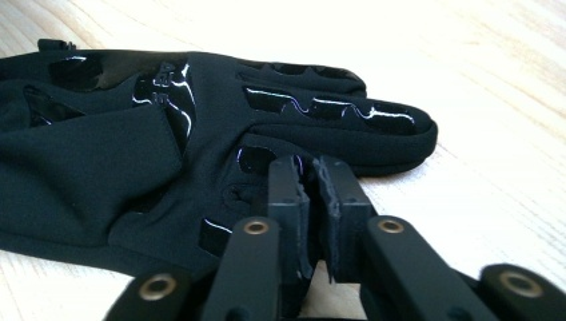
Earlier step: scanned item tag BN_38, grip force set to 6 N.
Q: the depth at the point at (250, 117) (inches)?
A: 3.7
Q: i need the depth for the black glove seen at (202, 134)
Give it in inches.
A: 3.7
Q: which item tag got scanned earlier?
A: BN_38
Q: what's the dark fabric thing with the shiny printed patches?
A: It's a black glove.
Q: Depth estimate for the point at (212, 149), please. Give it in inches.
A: 3.6
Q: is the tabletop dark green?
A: no, it's pale wood
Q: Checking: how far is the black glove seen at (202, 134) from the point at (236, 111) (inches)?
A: 0.5
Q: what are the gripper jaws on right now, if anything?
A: looks like the glove's fabric
